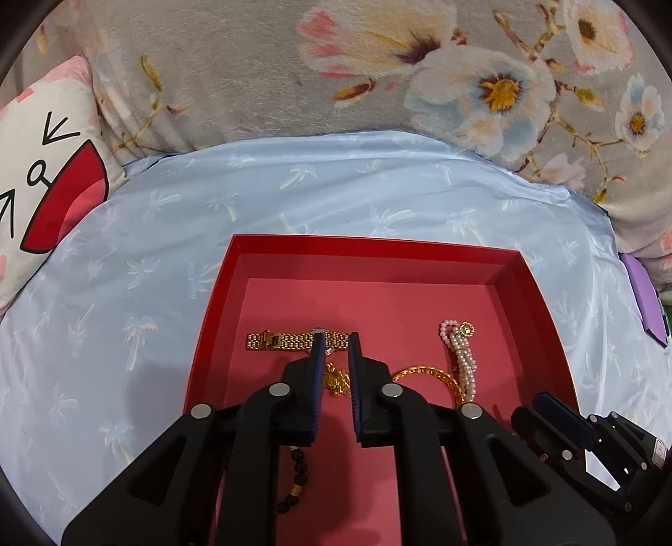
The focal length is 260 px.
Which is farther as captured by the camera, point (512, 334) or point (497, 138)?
point (497, 138)

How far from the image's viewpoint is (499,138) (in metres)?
0.295

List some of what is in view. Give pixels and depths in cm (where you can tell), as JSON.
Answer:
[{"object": "small gold chain", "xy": [336, 380]}, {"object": "gold bracelet", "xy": [424, 374]}, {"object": "red tray", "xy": [370, 246], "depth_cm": 18.9}, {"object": "cat-face pillow", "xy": [46, 168]}, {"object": "gold watch band", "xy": [279, 339]}, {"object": "black bead bracelet", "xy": [294, 475]}]

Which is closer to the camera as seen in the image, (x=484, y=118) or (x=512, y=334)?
(x=512, y=334)

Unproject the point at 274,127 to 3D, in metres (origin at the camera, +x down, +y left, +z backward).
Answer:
(-0.209, 0.089, -0.324)

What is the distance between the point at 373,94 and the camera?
274 millimetres

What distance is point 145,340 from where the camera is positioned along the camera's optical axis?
0.542 feet

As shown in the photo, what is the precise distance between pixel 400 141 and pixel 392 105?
53 mm

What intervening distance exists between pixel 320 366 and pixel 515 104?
39.6 centimetres

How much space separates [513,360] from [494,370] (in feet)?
0.081

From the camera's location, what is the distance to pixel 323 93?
0.903 ft

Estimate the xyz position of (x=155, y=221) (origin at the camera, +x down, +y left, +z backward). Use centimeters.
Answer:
(-5.9, 20.7, -24.0)

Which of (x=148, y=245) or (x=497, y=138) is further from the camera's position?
(x=497, y=138)

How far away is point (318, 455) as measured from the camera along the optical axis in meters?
0.130

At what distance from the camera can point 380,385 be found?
0.264 ft

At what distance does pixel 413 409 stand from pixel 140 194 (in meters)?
0.365

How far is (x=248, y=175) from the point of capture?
286 millimetres

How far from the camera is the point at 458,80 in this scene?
0.233 m
